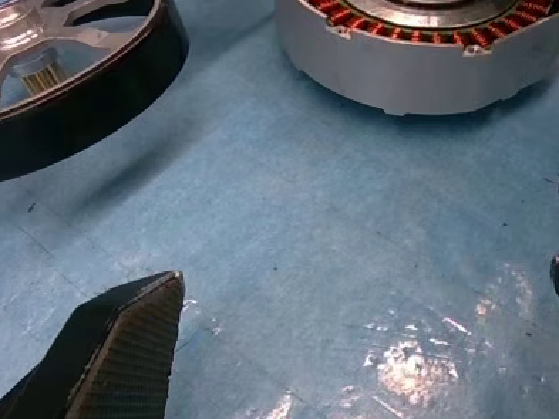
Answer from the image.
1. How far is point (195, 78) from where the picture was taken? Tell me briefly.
The depth of point (195, 78) is 17.7 cm.
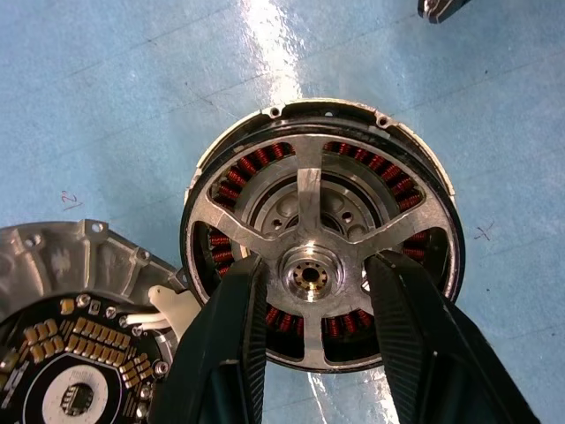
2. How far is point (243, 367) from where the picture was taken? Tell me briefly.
The depth of point (243, 367) is 6.0 cm.
